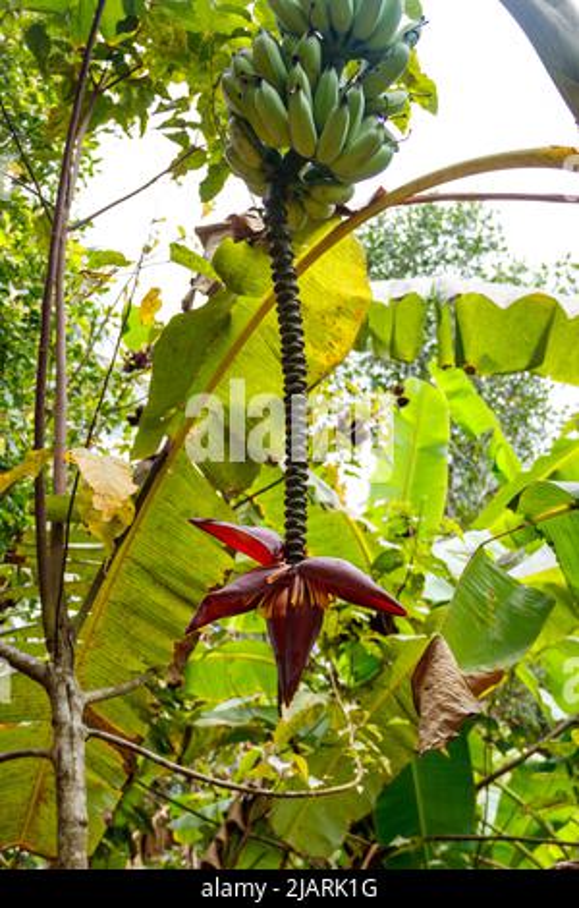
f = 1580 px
**How long is the banana stem at (288, 368), measured along its longest visible side? I need it in cm. Round it. Say it as you would aloud.**
Fifty centimetres.

**Give your best guess for how wide the green banana at (302, 124) is. I need it in cm. Round it. Say it as you would aloud.**
Four centimetres.

**I'm trying to figure out if the banana stem at (288, 368) or the twig at (219, 781) is closer to the camera. Which?**
The banana stem.

**will need to grip the thin tree trunk at (70, 764), how wide is it
I need it in cm. Round it. Say it as you would aloud.**
Five centimetres.

**From this vantage point, how far off is the green banana at (302, 124)? I need it in cm. Round it. Say it as you would aloud.**
Two hundred forty centimetres.

